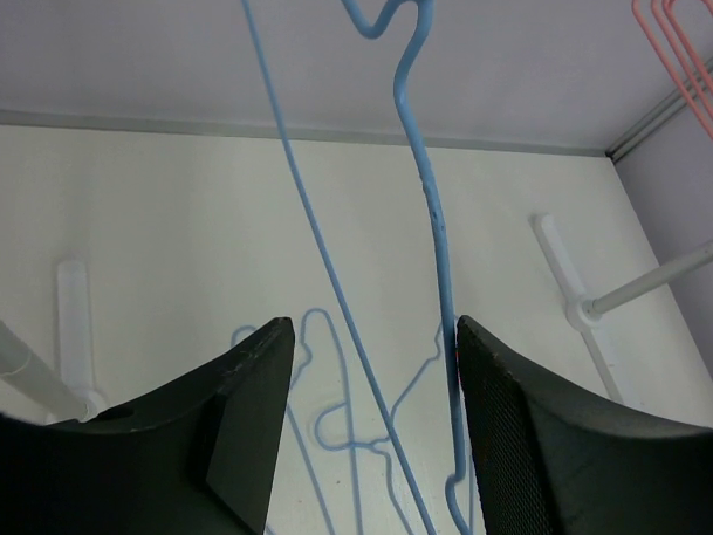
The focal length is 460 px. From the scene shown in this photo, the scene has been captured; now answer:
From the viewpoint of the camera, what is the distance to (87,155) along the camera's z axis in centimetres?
64.5

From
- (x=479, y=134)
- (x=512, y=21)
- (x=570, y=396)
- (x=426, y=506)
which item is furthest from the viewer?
(x=479, y=134)

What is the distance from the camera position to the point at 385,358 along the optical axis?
2.070 ft

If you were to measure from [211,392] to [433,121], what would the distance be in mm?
797

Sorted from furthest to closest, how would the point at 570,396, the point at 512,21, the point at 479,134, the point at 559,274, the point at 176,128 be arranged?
1. the point at 479,134
2. the point at 559,274
3. the point at 176,128
4. the point at 512,21
5. the point at 570,396

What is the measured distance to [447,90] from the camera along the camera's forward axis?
748 mm

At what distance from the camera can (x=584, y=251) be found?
81.7cm

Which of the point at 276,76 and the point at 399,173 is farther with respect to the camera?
the point at 399,173

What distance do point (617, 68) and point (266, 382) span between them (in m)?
0.886

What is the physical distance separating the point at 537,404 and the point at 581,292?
0.753m

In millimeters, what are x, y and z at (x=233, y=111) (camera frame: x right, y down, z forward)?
(-191, -242, 714)

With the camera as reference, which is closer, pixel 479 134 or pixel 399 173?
pixel 399 173

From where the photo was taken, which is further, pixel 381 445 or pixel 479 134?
pixel 479 134

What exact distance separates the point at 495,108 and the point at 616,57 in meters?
0.206

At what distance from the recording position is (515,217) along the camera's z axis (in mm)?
808

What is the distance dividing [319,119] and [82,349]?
48.2 cm

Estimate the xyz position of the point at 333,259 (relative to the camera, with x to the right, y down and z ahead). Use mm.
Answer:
(-34, -12, 675)

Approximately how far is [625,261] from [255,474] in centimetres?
90.2

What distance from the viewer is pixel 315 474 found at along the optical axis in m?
0.544

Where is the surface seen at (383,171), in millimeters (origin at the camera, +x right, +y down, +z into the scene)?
(46, -162, 773)

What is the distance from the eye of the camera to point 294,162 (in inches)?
28.35

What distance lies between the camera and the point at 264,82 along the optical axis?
0.673 meters

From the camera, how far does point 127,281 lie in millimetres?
584
